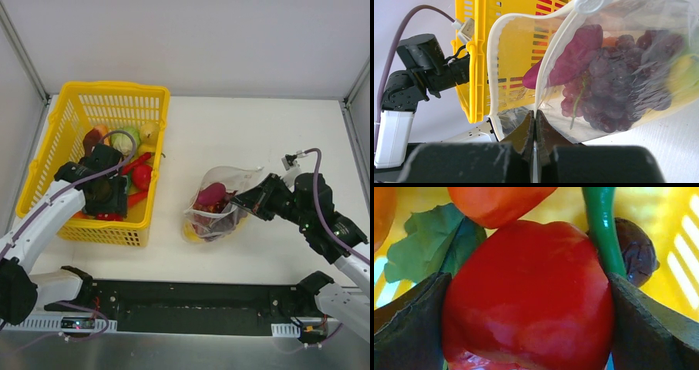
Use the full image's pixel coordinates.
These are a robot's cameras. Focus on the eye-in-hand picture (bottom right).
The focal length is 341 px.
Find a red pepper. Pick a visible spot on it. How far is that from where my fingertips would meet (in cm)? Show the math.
Where the fingertips would meet: at (528, 282), depth ≈ 14.9 cm
Red pepper: at (528, 321), depth ≈ 10.6 cm
Ahead = object depth − fingertip depth = 10.6 − 14.9 = -4.3 cm
Right of the fingertips ≈ 0.1 cm
Down from the fingertips ≈ 0.7 cm
Distance = √(ahead² + right² + down²) = √((-4.3)² + 0.1² + 0.7²) = 4.4 cm
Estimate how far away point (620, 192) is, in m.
0.22
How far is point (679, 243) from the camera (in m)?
0.22
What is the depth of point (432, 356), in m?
0.11
